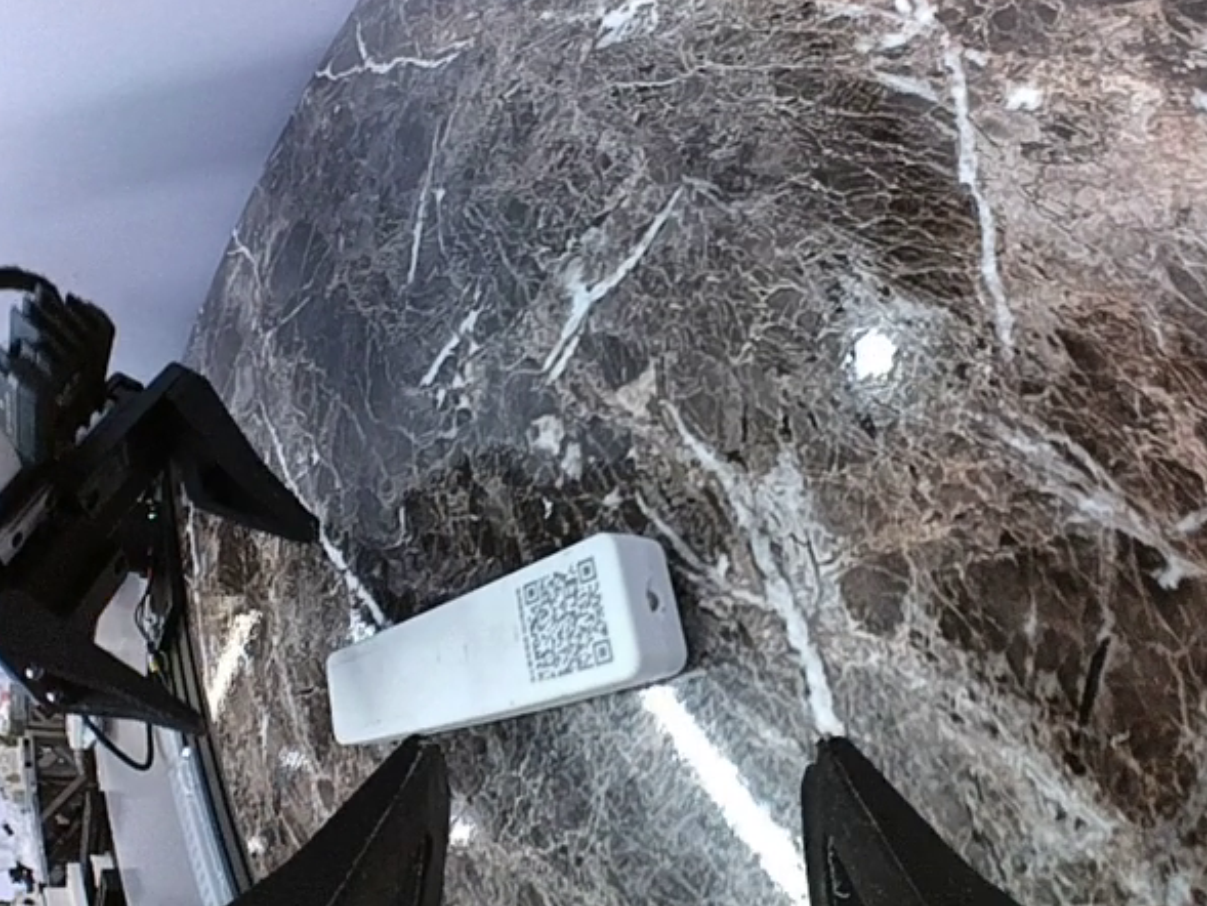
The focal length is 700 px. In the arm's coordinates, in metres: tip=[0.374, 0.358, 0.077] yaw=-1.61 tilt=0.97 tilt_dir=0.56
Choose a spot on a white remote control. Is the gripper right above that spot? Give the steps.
White remote control: pixel (578, 626)
Going straight down, the gripper lands at: (809, 724)
Gap right in the picture ≈ -0.048 m
Gap up in the picture ≈ 0.023 m
Picture right, in the arm's axes = (cos(yaw), sin(yaw)) = (cos(-1.61), sin(-1.61)) = (-0.039, -0.999)
Picture up, in the arm's axes = (-sin(yaw), cos(yaw)) = (0.999, -0.039)
Move = gap right × picture right + gap up × picture up = -0.048 × (-0.039, -0.999) + 0.023 × (0.999, -0.039) = (0.025, 0.047) m
Goal = tip + move = (0.374, 0.358) + (0.025, 0.047) = (0.399, 0.405) m
Distance to move = √(0.025² + 0.047²) = 0.053 m
Lined up (within 0.02 m)? 0.053 ≥ 0.02, so no
